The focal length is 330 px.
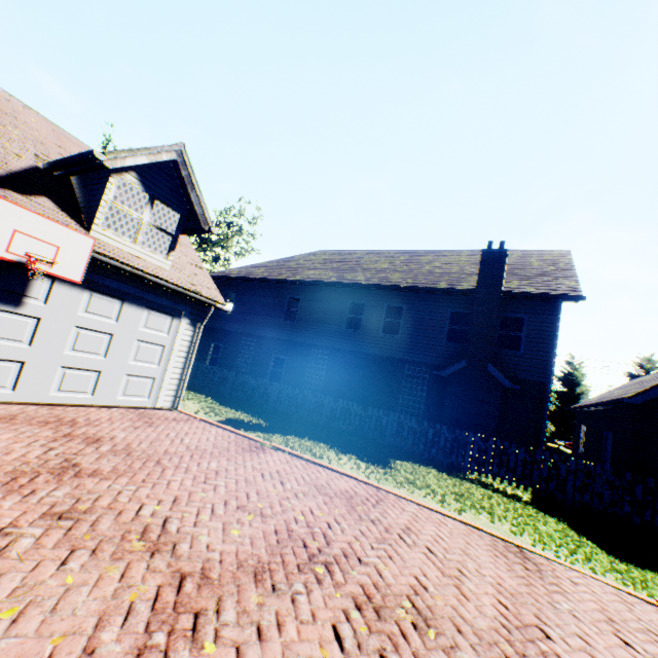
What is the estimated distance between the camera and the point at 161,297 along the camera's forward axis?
359 inches

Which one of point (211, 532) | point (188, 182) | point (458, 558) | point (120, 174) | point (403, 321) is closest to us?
point (211, 532)

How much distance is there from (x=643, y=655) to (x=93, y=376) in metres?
10.4

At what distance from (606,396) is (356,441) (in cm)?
1279

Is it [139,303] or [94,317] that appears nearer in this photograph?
[94,317]

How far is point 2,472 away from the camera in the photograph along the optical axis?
4008 millimetres

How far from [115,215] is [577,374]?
39814 mm

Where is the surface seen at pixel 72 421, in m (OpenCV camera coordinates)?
(-5.16, 1.85, 6.61)

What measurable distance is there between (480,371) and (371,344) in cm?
503

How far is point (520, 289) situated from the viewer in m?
13.6

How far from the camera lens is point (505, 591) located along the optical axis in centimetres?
420

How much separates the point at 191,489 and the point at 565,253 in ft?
65.9

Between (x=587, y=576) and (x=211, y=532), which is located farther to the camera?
(x=587, y=576)

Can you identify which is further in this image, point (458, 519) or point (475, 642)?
point (458, 519)

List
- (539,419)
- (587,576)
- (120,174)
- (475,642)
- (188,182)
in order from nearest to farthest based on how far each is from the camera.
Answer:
(475,642) < (587,576) < (120,174) < (188,182) < (539,419)

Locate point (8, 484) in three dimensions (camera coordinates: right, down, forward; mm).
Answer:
(-3673, 1786, 3773)

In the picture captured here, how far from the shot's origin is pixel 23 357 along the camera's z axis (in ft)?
22.0

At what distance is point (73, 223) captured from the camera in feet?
24.4

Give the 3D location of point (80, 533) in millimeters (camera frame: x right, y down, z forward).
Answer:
(-2441, 2006, 3234)

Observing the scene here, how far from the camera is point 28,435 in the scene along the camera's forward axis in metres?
5.34

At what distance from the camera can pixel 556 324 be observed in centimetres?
1265

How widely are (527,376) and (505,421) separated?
193 centimetres

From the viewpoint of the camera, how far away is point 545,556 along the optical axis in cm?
570
